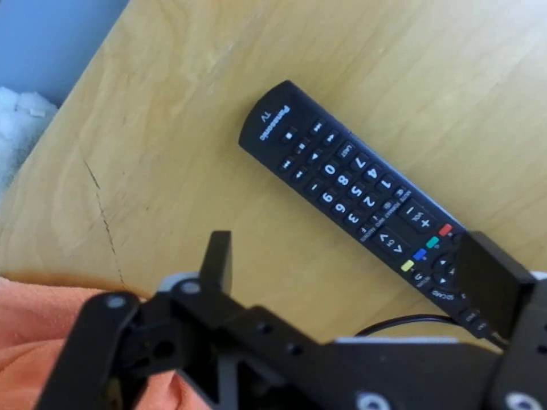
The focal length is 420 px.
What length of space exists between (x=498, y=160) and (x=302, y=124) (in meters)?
0.130

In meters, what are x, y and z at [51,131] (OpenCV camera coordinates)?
(-0.161, -0.054, 0.301)

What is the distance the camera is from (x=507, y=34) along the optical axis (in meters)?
0.254

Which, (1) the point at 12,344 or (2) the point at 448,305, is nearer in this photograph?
(2) the point at 448,305

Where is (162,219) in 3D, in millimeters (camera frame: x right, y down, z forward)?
(-84, 11, 311)

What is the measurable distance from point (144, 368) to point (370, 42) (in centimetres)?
23.0

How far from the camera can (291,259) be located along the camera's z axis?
31.0 cm

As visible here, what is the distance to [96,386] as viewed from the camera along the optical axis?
0.261 ft

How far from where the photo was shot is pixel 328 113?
26.4 centimetres

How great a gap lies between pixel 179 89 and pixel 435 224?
7.46 inches

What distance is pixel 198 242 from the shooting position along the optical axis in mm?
314

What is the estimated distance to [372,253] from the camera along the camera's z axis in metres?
0.278

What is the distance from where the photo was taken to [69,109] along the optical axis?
29.4 centimetres

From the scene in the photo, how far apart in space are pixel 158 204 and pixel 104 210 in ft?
0.142

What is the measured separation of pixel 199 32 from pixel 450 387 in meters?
0.253

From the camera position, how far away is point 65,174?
0.309m

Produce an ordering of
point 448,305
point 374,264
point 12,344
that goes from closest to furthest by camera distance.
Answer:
point 448,305 < point 374,264 < point 12,344

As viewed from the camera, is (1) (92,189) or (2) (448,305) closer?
(2) (448,305)

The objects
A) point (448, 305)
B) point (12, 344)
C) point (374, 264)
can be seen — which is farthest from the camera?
point (12, 344)

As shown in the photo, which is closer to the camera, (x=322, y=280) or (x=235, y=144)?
(x=235, y=144)

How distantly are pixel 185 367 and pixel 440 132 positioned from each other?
22.6 cm

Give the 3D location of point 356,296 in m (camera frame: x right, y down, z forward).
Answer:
(0.062, 0.069, 0.313)

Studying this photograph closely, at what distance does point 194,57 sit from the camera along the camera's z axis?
0.275m
